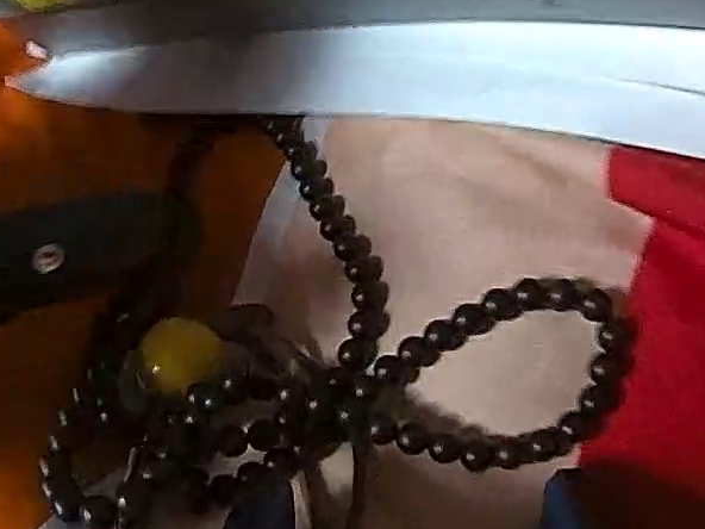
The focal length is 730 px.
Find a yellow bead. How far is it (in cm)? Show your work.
Pixel: (180, 353)
Opposite edges: (143, 375), (214, 332)
Size in pixels = sqrt((214 - 143)^2 + (375 - 332)^2) = 83 px
Real size ≈ 1.6 cm
Distance from the camera = focal length * real size / size in pixels = 730 * 1.6 / 83 = 14.1 cm
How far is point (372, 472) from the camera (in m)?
0.127
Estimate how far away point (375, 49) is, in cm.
14.9
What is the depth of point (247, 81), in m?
0.165
